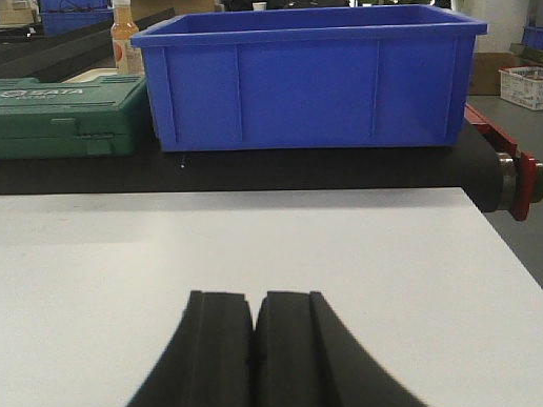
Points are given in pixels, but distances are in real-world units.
Operator: How long would a straight line from the spot at pixel (300, 117) to the spot at pixel (267, 281) be?
Robot: 11.6 inches.
Operator: Estimate depth: the spot at pixel (378, 256).
Robot: 22.4 inches.
Operator: What's the straight distance from the spot at pixel (422, 252) over to the spot at pixel (7, 368)?
Robot: 16.3 inches.
Operator: I'm trying to tell which is farther from the camera, the spot at pixel (175, 183) or the spot at pixel (267, 281).
Robot: The spot at pixel (175, 183).
Operator: What is the distance between the spot at pixel (378, 256) and the spot at pixel (112, 328), measured point to point?
Robot: 11.2 inches.
Operator: Which is more close to camera, the spot at pixel (422, 252) or the spot at pixel (7, 368)?
Robot: The spot at pixel (7, 368).
